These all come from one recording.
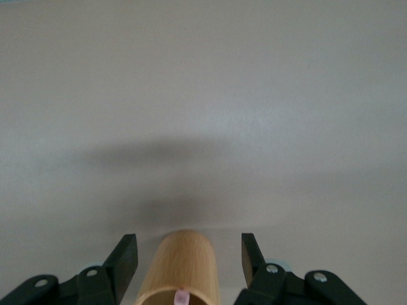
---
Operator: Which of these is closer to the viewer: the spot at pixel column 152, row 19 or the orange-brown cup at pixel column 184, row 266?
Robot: orange-brown cup at pixel column 184, row 266
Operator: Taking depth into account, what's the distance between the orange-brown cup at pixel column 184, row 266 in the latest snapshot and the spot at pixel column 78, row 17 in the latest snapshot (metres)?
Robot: 0.326
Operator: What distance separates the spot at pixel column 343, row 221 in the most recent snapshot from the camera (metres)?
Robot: 0.326
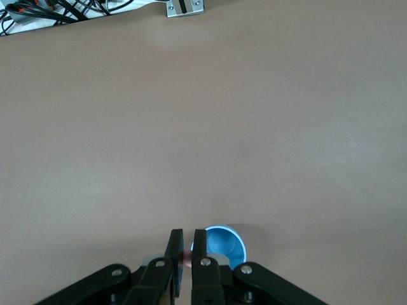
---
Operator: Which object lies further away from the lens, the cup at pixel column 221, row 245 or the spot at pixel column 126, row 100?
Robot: spot at pixel column 126, row 100
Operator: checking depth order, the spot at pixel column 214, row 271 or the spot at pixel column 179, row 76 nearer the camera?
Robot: spot at pixel column 214, row 271
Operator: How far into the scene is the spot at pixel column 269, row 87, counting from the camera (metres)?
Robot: 0.483
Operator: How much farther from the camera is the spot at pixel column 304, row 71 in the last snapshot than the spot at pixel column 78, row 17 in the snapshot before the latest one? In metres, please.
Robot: 0.168
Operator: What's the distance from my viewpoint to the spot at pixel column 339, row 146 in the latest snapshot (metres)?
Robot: 0.448
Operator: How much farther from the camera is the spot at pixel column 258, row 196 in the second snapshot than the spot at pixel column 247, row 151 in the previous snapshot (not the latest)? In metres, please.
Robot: 0.131
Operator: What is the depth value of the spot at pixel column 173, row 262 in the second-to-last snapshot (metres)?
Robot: 0.248
